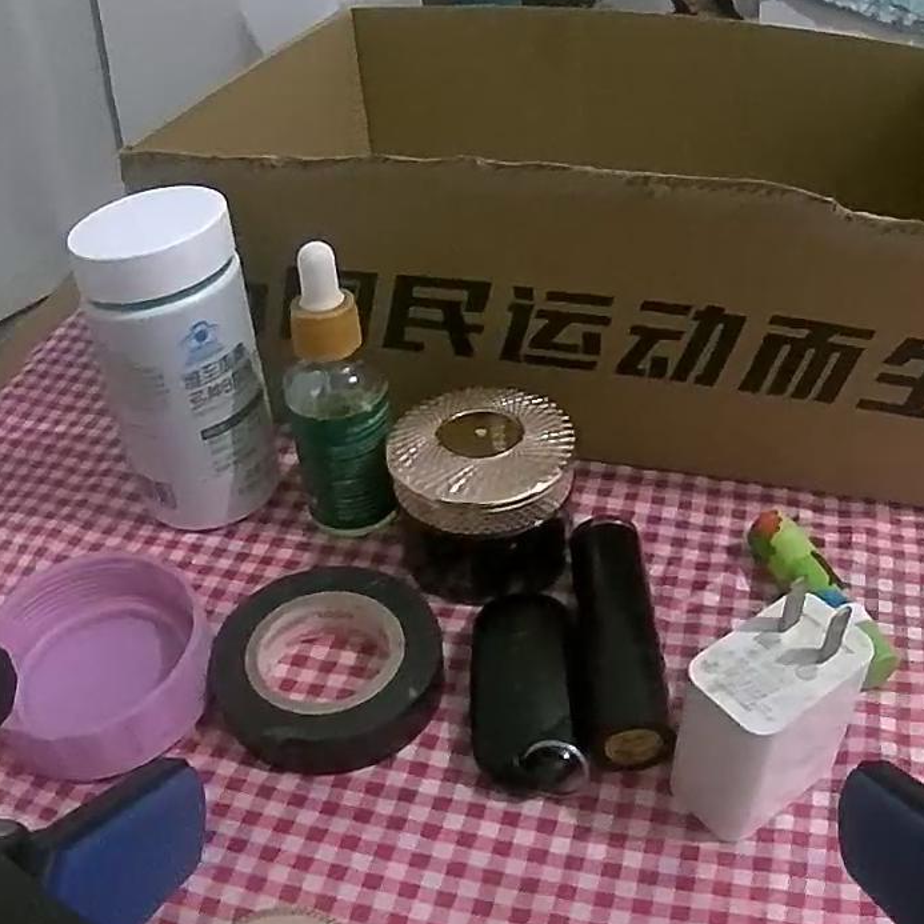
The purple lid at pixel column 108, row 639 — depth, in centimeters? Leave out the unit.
29.3
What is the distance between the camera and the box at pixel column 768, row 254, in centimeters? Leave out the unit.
28.4
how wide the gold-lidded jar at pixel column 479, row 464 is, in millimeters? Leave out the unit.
51
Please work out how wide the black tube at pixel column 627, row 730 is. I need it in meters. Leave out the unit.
0.023
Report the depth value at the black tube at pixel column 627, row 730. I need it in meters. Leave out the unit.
0.255
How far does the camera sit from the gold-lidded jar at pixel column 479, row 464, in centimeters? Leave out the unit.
29.2
